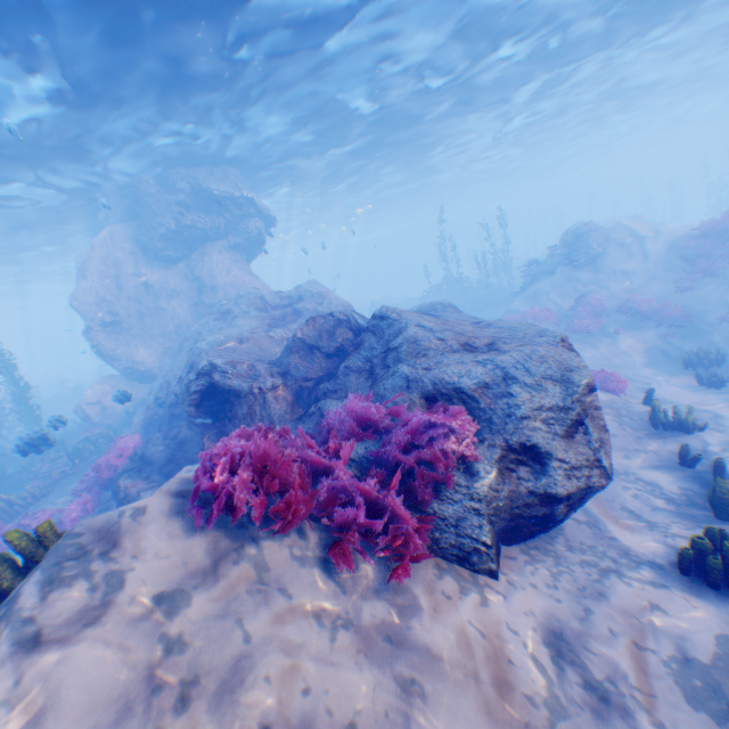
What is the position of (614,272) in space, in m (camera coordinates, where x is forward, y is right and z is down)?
(17.97, 12.33, -4.52)

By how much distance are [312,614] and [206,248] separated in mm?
20800

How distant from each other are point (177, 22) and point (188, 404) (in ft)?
34.8

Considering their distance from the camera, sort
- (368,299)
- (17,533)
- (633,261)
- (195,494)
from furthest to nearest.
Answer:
(368,299)
(633,261)
(17,533)
(195,494)

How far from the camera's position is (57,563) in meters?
2.72

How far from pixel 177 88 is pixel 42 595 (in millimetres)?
15903

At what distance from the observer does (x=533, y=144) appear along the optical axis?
3375cm

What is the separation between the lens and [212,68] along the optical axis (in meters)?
12.3

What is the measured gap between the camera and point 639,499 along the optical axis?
20.9 ft

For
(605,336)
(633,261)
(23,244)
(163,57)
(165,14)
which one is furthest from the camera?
(23,244)

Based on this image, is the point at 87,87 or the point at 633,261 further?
the point at 633,261

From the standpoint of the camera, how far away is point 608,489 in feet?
22.2

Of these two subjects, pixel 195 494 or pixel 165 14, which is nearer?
pixel 195 494

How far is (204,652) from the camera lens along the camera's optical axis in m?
2.46

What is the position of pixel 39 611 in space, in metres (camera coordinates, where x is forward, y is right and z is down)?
(2.39, -2.14, 1.62)

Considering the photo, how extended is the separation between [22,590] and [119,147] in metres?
18.9

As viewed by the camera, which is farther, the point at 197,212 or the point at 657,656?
the point at 197,212

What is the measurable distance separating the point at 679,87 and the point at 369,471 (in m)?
40.4

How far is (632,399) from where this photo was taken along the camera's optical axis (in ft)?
34.3

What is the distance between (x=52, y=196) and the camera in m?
18.8

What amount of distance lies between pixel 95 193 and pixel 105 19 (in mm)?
12929

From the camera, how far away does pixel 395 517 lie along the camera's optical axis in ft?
13.2

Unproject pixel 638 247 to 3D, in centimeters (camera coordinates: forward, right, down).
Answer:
(1808, 1359, -579)
